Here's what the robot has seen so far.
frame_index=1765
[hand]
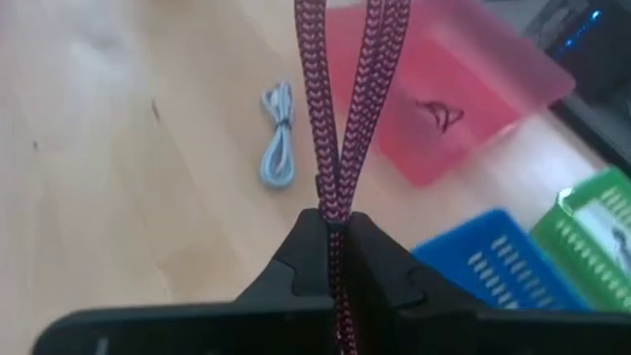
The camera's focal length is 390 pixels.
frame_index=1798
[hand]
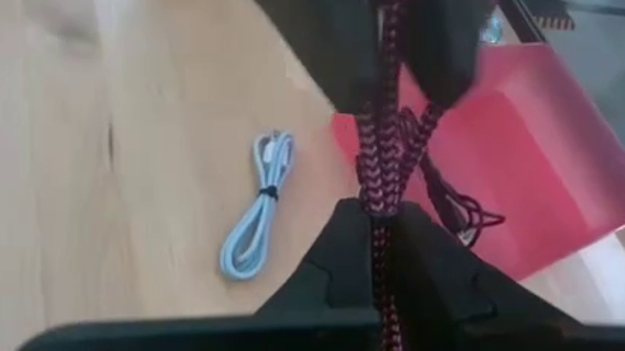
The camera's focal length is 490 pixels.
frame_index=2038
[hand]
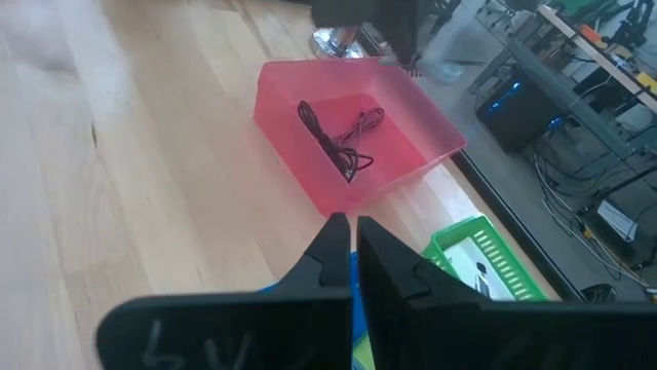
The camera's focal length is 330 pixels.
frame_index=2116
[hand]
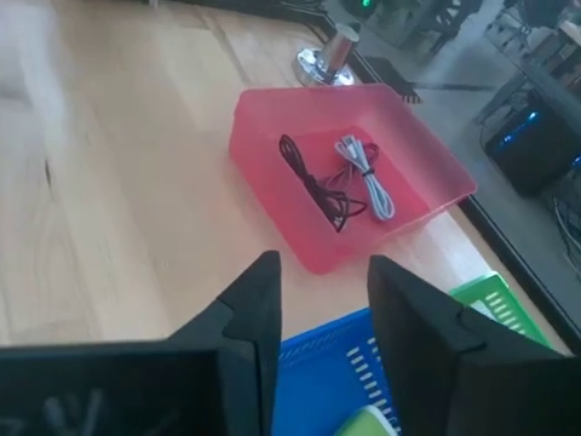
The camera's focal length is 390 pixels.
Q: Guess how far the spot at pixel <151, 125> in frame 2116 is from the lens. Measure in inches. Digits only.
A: 15.3
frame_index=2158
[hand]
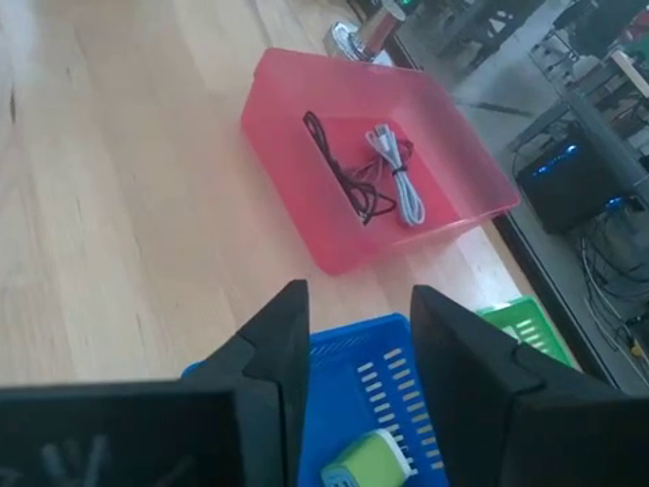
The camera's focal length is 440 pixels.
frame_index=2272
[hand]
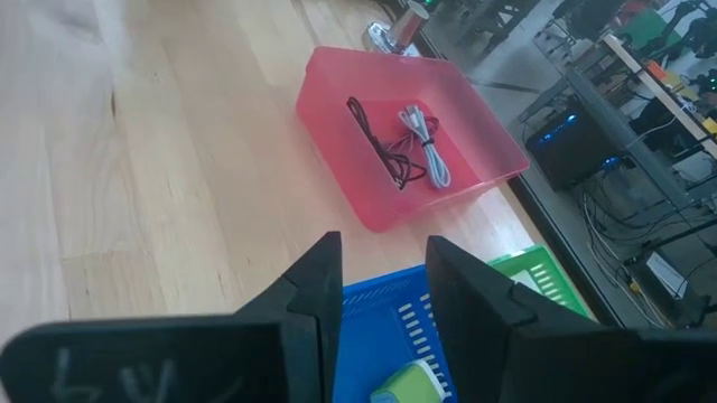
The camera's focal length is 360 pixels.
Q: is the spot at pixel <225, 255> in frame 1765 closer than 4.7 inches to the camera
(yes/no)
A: no
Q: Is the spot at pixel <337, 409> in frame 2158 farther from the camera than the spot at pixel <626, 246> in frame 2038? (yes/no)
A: no
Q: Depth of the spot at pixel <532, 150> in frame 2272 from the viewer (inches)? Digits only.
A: 120.9
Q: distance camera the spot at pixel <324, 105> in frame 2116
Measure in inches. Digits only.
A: 18.7
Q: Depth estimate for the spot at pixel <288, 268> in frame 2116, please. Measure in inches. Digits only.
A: 14.2
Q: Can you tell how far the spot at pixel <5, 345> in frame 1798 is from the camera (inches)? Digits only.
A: 9.7
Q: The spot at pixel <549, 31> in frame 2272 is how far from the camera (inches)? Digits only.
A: 135.2
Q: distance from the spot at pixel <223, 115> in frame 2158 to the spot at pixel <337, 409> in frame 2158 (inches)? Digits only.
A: 10.1
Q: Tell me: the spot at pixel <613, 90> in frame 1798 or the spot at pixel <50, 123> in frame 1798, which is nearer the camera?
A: spot at pixel <50, 123> in frame 1798
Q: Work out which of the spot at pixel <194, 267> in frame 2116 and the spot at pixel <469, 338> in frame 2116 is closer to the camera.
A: spot at pixel <469, 338> in frame 2116
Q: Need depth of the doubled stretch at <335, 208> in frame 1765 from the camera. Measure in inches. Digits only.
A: 3.8
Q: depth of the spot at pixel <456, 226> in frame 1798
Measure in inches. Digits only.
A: 14.5
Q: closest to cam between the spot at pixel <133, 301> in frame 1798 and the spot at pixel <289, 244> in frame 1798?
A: spot at pixel <133, 301> in frame 1798
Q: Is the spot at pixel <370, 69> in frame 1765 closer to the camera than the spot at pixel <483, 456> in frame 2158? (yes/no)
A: no
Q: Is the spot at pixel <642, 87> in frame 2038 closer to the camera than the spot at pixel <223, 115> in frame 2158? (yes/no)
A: no
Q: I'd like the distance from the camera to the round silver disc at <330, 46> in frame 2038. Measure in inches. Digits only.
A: 22.2
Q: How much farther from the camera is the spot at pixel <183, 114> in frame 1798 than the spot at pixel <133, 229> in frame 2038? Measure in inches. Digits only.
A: 3.0
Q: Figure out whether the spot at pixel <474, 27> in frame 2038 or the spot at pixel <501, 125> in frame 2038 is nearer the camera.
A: spot at pixel <501, 125> in frame 2038
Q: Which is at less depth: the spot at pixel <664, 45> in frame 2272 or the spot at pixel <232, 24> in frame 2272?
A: spot at pixel <232, 24> in frame 2272
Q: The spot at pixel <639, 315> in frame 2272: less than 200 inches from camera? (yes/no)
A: yes
